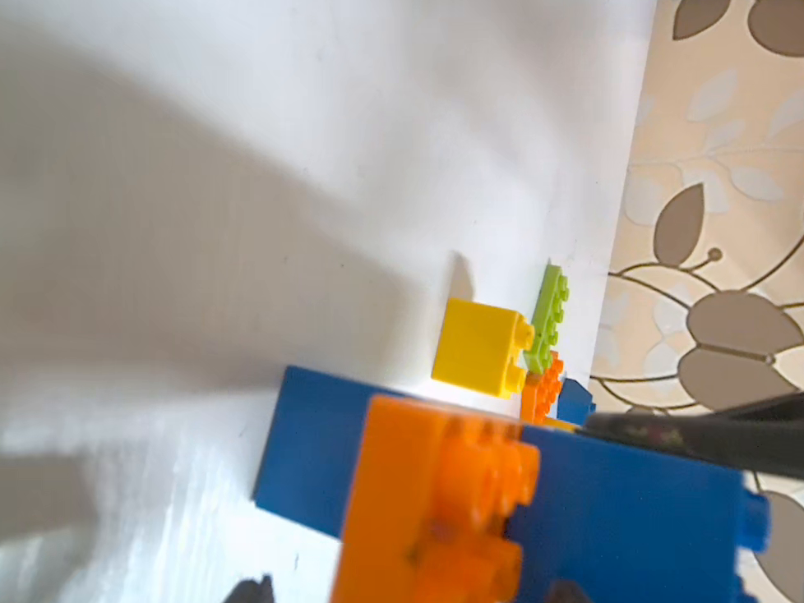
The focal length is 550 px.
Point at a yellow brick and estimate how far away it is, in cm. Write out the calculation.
Position in the image: (486, 335)
Edges: (475, 390), (494, 306)
Size in pixels = sqrt((494 - 475)^2 + (390 - 306)^2) = 86 px
Actual size ≈ 3.1 cm
Distance from the camera = focal length * actual size / size in pixels = 550 * 3.1 / 86 = 19.8 cm
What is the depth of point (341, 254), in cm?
14.3
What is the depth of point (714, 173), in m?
0.738
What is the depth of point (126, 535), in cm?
9.8
